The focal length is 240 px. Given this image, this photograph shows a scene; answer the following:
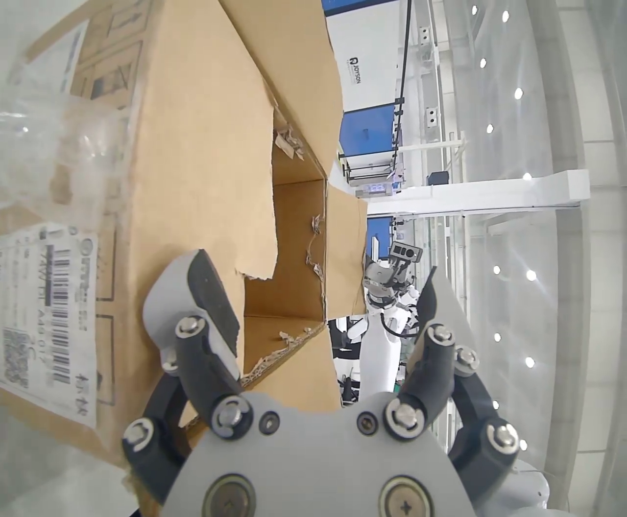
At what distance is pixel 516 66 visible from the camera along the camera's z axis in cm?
428.0

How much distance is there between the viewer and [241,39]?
14.3cm

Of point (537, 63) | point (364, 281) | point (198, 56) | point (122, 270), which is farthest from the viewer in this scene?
point (537, 63)

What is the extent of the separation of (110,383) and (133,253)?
0.156 feet

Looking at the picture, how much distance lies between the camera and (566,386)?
3.99m

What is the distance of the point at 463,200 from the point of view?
16.013 feet

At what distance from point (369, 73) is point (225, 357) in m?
3.17

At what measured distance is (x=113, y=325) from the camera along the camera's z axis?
8.0 cm

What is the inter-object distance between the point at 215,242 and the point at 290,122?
0.17 metres

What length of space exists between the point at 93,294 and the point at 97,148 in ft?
0.19

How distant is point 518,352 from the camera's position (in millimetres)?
4943

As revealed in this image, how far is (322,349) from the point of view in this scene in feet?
1.02

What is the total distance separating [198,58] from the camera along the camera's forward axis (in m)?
0.11

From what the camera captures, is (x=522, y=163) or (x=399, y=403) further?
(x=522, y=163)

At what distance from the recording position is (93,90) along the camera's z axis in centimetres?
9.5

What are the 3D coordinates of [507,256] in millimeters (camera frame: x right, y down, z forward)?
(4317, -53, 5206)

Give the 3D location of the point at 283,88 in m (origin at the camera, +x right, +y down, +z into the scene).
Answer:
(-0.031, -0.149, 0.200)

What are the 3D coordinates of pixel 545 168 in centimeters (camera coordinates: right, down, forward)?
(423.7, -168.6, 407.2)

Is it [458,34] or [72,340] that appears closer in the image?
[72,340]

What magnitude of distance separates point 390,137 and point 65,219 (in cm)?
421.9

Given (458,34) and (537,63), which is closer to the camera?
(537,63)

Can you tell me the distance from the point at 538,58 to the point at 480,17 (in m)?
2.02

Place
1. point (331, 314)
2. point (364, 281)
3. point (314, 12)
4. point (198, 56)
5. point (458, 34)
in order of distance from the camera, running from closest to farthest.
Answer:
point (198, 56)
point (314, 12)
point (331, 314)
point (364, 281)
point (458, 34)
